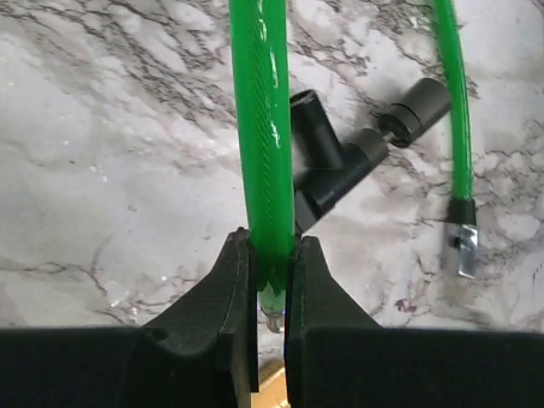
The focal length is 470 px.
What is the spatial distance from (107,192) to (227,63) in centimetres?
8.6

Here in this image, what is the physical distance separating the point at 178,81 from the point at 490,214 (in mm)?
287

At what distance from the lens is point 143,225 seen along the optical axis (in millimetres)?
225

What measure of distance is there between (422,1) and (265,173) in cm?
25.7

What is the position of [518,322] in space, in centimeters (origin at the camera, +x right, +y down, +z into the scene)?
(23.6, 11.3, 43.9)

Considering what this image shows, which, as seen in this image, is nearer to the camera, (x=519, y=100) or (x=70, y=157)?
(x=70, y=157)

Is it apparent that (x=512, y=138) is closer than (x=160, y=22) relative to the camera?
No

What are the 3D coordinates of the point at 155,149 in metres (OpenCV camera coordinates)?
(-0.054, -0.026, 0.222)

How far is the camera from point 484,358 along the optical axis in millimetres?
33

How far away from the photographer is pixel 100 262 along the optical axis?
0.217m

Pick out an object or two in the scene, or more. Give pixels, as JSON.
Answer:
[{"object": "green cable", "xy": [261, 72]}]

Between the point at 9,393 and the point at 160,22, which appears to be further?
the point at 160,22

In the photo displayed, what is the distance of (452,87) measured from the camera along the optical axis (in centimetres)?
32.8

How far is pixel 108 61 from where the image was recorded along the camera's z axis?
0.205 metres

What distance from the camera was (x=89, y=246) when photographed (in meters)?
0.213

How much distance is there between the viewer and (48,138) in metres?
0.198

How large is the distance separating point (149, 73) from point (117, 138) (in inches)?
1.30

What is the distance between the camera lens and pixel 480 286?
393mm
